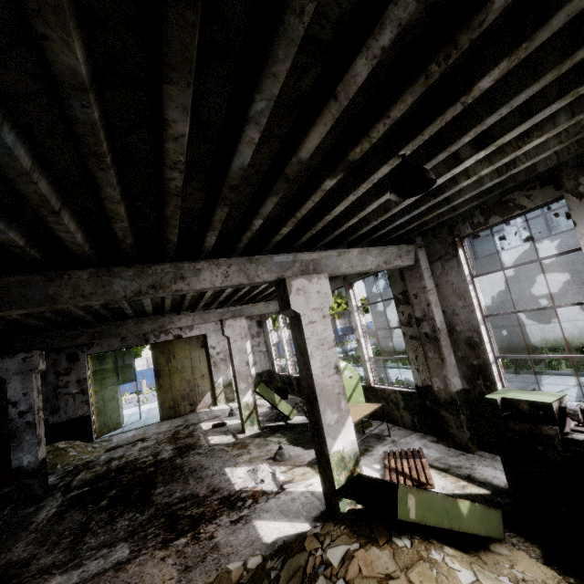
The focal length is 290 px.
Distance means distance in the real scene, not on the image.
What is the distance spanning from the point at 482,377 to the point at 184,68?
647 centimetres

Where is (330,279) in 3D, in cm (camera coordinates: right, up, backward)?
(132, 42, -995)

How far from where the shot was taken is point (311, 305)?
502 centimetres

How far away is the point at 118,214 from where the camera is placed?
2932mm

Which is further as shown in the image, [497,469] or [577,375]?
[577,375]

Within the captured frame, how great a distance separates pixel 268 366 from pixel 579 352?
13702 mm

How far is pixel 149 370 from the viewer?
32.1 m

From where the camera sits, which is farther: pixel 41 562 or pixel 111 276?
pixel 41 562

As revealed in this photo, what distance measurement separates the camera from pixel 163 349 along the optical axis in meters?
15.3

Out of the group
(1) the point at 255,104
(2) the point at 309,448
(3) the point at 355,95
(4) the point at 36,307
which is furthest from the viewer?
(2) the point at 309,448

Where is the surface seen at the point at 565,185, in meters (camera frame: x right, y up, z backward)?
(3.88, 1.51, -4.14)

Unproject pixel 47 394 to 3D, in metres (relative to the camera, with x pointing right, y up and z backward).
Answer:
(-10.76, -4.52, -12.87)

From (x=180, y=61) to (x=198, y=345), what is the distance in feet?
51.6

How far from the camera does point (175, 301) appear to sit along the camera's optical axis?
9125 millimetres

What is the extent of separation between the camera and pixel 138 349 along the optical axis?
41.1 metres

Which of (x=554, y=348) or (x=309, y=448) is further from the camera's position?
(x=554, y=348)

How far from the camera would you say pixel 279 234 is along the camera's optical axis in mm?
4434

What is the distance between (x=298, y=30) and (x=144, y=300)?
7024mm

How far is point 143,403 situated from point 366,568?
79.0 feet

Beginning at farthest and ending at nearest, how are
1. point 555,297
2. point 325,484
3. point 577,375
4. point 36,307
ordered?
point 555,297
point 577,375
point 325,484
point 36,307

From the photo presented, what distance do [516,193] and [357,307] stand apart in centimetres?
505

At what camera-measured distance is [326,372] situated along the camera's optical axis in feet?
16.0

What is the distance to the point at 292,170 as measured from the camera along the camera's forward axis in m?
2.76
